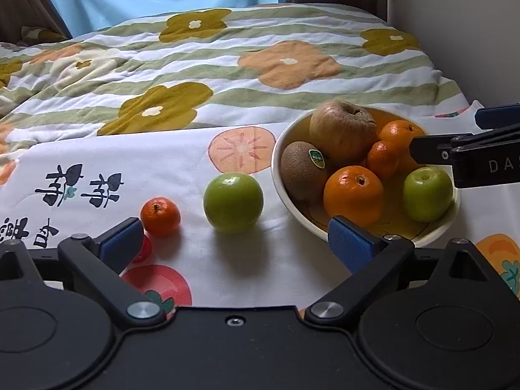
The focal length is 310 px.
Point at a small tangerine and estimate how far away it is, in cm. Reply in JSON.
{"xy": [160, 216], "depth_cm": 27.4}
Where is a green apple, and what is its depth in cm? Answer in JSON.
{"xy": [233, 202], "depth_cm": 26.2}
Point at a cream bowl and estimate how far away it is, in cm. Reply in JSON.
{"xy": [280, 182], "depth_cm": 27.9}
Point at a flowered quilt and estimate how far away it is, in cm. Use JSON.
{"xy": [199, 69], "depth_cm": 87.3}
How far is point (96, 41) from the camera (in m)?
1.117
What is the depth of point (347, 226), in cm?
12.3
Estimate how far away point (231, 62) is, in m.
0.884
